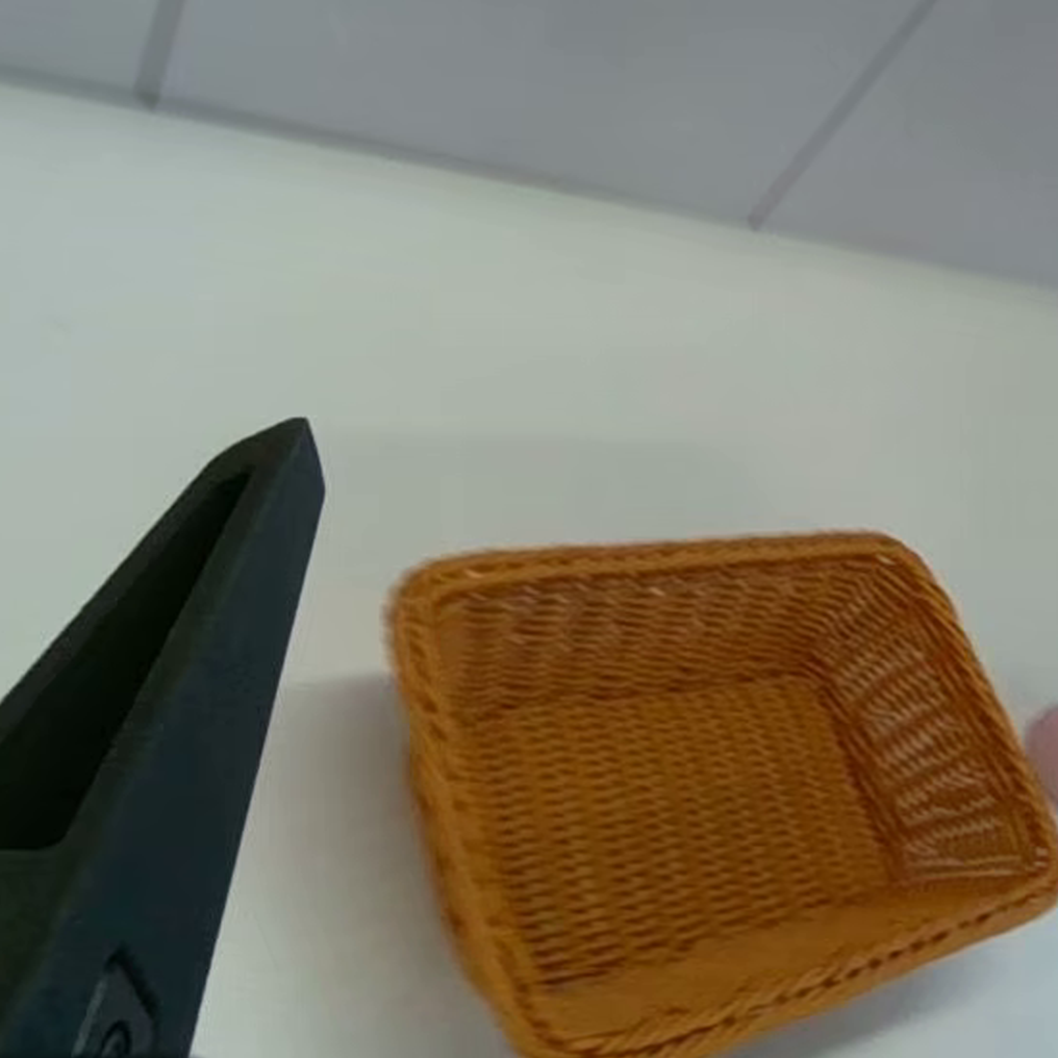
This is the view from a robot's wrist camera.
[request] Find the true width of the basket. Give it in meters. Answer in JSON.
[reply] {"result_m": 0.191}
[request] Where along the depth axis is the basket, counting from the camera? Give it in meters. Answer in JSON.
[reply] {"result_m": 0.565}
